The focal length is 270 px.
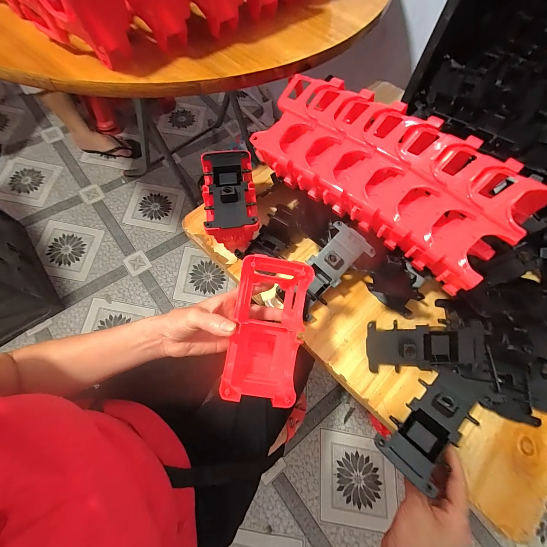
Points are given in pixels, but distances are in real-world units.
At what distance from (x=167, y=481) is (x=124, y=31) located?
562mm

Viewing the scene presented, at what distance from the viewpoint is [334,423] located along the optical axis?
0.84m

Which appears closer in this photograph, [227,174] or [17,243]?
[227,174]

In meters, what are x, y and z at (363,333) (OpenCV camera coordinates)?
(0.137, 0.092, 0.412)

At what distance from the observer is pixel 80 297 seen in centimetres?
95.0

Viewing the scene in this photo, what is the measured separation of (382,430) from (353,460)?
13.2cm

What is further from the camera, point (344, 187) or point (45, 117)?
point (45, 117)

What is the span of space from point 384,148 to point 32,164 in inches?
57.28

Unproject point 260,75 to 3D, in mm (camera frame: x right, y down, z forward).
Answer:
(-19, -287, 389)

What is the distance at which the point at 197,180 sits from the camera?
1231 mm

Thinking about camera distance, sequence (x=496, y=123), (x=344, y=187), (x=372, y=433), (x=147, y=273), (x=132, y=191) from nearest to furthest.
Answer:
(x=344, y=187) → (x=496, y=123) → (x=372, y=433) → (x=147, y=273) → (x=132, y=191)

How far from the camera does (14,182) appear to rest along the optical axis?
3.670ft

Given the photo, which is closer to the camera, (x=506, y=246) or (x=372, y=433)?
(x=506, y=246)

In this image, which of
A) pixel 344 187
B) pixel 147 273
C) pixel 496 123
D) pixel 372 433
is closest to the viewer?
pixel 344 187

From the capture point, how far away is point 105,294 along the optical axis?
3.168 ft

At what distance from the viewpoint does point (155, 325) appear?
327mm

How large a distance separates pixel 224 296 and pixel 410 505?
30.7cm

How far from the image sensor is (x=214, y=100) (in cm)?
127.8

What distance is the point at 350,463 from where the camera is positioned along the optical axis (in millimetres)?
797

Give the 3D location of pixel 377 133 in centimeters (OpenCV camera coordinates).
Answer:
(14.2, -19.1, 36.8)

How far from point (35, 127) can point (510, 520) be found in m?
1.92

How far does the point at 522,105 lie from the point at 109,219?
4.094ft

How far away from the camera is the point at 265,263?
306mm
